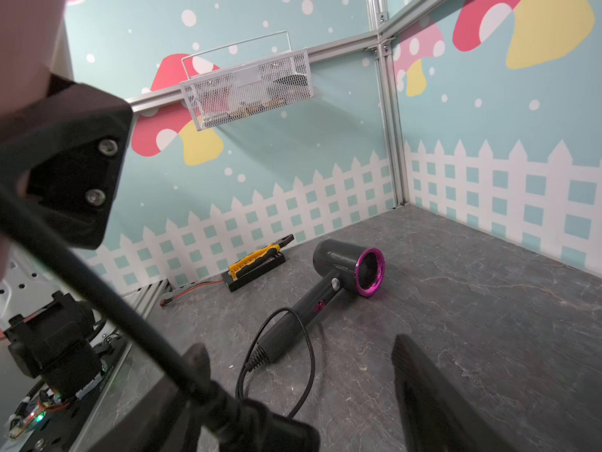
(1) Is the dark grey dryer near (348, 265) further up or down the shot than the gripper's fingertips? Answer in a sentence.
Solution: In the shot, the dark grey dryer near (348, 265) appears further up.
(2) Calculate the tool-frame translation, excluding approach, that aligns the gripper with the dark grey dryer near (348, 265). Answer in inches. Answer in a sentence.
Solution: It's 3.2 inches to the right and 6.2 inches down in the gripper's frame.
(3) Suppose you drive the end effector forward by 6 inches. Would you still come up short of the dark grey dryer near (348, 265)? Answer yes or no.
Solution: Yes
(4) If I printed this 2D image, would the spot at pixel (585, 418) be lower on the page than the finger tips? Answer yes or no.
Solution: Yes.
